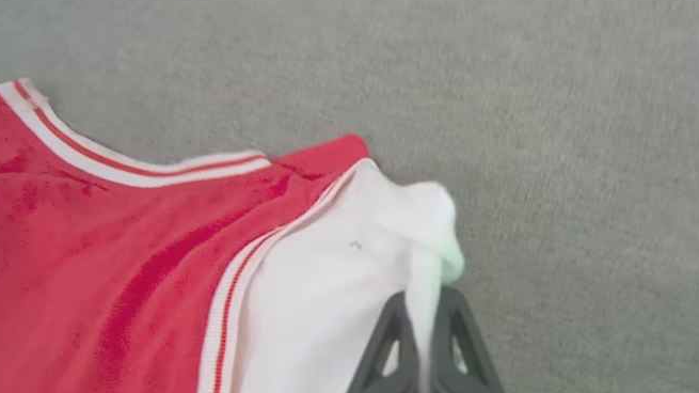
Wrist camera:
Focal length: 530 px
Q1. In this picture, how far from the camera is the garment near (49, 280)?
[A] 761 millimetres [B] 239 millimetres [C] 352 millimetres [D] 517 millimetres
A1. [B] 239 millimetres

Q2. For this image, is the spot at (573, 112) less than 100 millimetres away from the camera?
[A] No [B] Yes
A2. [A] No

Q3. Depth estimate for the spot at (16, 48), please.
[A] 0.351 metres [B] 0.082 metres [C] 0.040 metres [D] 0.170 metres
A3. [A] 0.351 metres

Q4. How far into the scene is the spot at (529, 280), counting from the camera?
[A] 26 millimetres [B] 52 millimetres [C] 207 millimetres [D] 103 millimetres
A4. [C] 207 millimetres

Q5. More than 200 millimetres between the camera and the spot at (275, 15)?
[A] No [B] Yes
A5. [B] Yes

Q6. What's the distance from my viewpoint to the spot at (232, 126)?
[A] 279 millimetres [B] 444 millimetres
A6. [A] 279 millimetres

